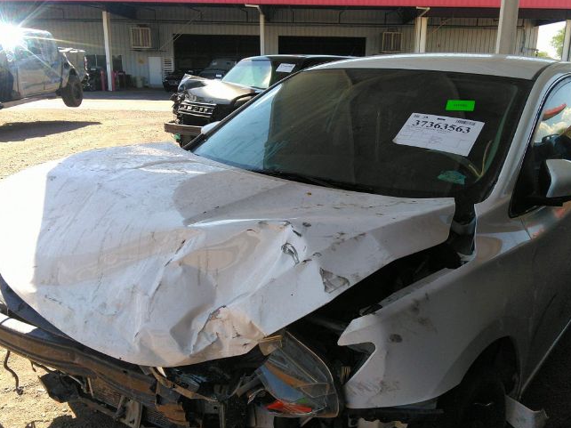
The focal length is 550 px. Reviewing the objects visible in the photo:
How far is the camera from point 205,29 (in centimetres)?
3090

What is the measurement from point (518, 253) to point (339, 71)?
1.69 metres

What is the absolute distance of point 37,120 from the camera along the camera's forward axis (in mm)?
13489

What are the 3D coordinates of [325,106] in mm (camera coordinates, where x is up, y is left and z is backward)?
(602, -223, -3102)

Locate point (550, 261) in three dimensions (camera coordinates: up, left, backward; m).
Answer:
(-0.21, -1.16, -2.37)

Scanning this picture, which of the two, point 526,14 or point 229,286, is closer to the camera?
point 229,286

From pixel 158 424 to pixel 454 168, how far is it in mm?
1602

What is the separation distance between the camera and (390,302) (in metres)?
1.69

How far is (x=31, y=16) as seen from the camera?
30.9 m

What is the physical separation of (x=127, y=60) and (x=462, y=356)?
33.0 meters

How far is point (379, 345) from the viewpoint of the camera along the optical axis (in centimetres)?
160

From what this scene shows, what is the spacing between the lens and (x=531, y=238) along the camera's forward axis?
2.21 m

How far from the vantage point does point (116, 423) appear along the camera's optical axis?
108 inches

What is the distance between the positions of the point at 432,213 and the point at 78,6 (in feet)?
108

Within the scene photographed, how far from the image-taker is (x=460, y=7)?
2431 centimetres

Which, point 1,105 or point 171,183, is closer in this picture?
point 171,183

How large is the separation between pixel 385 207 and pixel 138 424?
1.24 m

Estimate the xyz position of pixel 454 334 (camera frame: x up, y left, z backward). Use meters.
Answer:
(-0.38, -0.54, -1.73)

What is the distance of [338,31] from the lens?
29957 mm

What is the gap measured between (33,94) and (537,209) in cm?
1232

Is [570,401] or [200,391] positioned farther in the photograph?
[570,401]

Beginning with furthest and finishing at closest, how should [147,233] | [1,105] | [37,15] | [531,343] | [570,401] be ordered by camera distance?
[37,15] > [1,105] > [570,401] > [531,343] > [147,233]

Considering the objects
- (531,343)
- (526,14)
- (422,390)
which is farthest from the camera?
(526,14)
